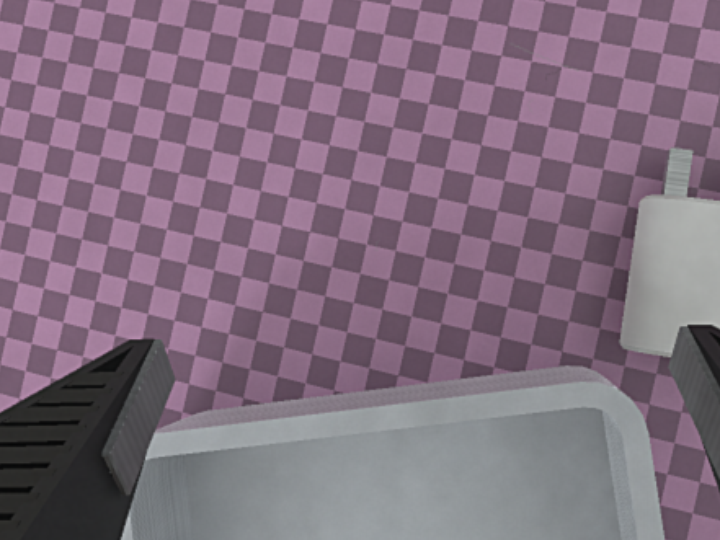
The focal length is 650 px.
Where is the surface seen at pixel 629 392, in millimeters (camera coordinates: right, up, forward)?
(83, -38, 192)

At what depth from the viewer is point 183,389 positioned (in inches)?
8.79

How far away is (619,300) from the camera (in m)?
0.194

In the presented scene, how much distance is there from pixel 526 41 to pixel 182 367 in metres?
0.155

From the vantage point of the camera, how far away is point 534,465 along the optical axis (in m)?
0.195

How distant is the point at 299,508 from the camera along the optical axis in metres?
0.210

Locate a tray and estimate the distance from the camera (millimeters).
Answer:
[394, 490], 204 millimeters

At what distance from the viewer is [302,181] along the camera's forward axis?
0.711 ft

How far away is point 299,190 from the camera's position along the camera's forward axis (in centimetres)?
21.7

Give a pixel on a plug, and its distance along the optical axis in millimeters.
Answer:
(702, 261), 172 millimeters

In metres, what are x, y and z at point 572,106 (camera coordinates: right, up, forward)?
(0.067, 0.051, 0.199)

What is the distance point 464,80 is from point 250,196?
0.261 ft

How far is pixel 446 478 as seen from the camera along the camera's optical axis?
0.658 feet

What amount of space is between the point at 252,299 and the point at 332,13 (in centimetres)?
9.8

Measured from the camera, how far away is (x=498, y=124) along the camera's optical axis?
0.667 feet

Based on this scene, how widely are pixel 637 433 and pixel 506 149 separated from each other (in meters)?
0.094
